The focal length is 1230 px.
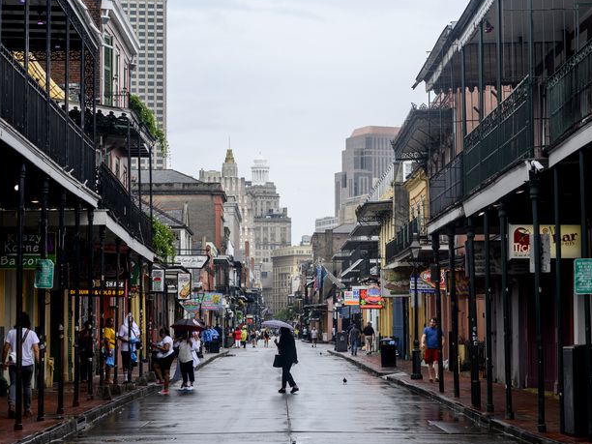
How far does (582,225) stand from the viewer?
15.2 m

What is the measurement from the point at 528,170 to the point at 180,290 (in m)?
30.7

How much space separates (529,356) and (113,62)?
19.2 meters

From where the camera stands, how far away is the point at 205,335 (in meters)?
69.6

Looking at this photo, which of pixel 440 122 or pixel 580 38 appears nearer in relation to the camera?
pixel 580 38

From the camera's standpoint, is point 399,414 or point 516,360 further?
point 516,360

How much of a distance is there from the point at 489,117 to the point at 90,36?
7847 mm

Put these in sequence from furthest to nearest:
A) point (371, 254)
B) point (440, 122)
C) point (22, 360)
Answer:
point (371, 254) > point (440, 122) > point (22, 360)

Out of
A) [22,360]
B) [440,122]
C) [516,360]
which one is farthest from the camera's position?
[440,122]

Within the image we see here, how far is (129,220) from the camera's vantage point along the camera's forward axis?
99.6 feet

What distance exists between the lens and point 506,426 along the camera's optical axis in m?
18.2

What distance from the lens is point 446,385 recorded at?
2991cm

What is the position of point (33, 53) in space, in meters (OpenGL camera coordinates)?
(-6.16, 3.95, -28.72)

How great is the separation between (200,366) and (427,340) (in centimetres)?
1716

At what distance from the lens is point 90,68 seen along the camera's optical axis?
30741 millimetres

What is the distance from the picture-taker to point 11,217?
24440 millimetres

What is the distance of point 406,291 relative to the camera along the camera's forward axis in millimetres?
44739

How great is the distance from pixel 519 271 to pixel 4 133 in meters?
14.8

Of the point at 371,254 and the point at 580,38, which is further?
the point at 371,254

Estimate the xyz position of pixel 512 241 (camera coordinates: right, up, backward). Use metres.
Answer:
(3.66, -0.33, -20.75)

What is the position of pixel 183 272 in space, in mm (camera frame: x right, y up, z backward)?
(-4474, -1997, -48633)

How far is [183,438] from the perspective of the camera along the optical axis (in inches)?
678

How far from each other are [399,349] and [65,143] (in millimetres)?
35544
